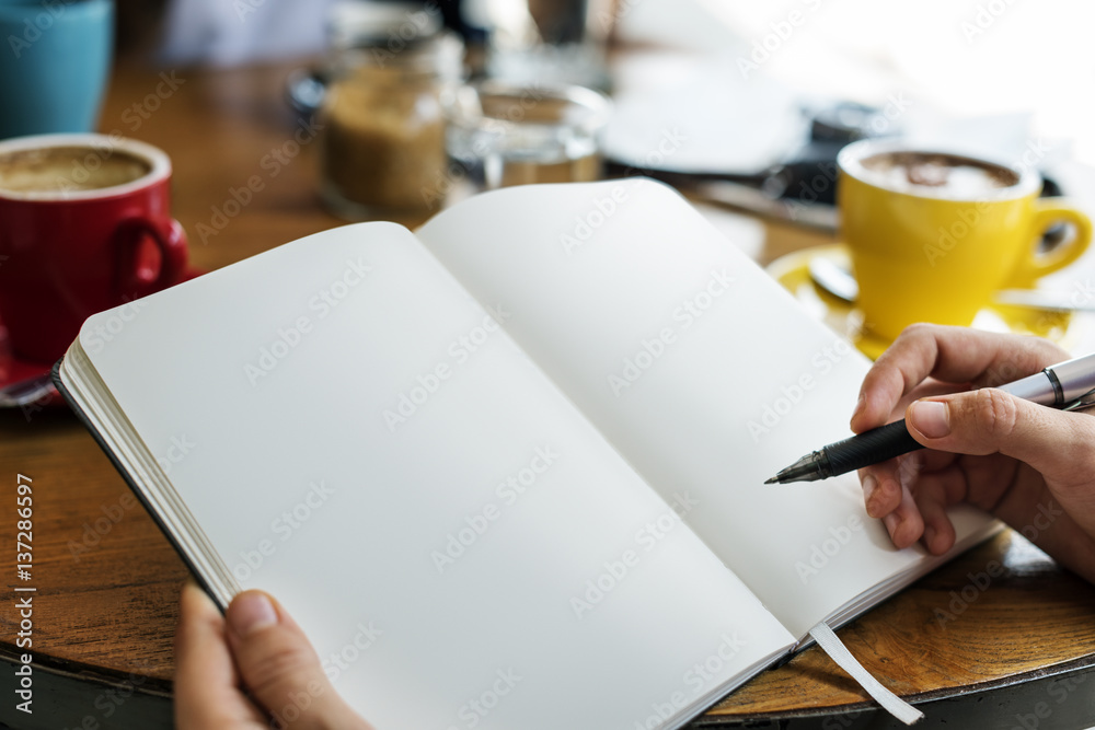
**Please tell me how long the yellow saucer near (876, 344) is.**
about 15.3 cm

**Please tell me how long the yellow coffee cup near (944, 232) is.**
about 11.3 cm

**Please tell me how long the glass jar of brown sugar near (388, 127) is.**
about 9.8 cm

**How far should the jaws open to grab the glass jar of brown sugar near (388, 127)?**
about 6.4 cm

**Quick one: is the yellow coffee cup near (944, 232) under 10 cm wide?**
yep

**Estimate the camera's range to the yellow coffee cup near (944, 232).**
about 61.7 cm

